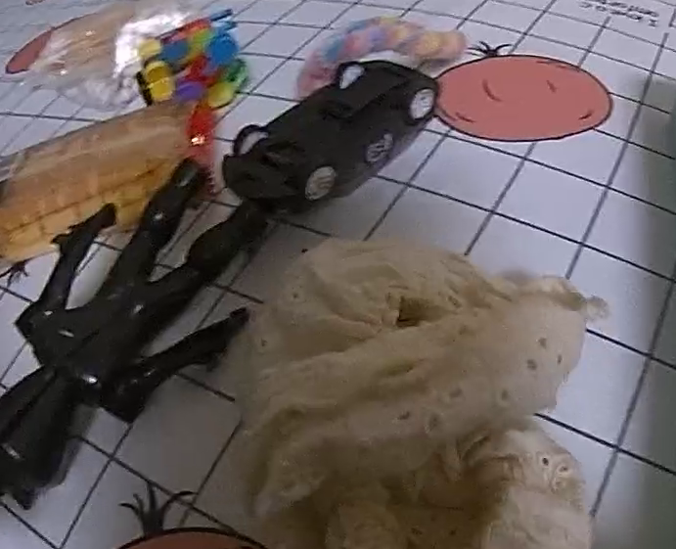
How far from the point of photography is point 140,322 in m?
0.153

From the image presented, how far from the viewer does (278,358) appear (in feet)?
0.393

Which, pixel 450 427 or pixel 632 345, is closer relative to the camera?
pixel 450 427

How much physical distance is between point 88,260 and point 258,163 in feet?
0.238

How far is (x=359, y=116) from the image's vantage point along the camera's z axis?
18.3 cm

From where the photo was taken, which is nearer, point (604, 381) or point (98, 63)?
point (604, 381)

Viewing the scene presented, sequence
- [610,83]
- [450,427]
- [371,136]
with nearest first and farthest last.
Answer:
[450,427], [371,136], [610,83]

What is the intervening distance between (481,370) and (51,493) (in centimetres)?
12.3

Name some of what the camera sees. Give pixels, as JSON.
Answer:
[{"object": "lace cloth", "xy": [431, 418]}]

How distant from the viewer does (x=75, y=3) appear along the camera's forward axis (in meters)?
0.386

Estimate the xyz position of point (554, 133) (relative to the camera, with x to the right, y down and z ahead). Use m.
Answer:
(0.075, -0.054, 0.205)

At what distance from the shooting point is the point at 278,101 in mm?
239

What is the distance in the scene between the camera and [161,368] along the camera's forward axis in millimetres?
150

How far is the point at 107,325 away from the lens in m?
0.148

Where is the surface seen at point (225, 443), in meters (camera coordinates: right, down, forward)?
(-0.029, 0.042, 0.147)

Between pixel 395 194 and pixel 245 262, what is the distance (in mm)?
52

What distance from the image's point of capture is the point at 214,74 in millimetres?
222
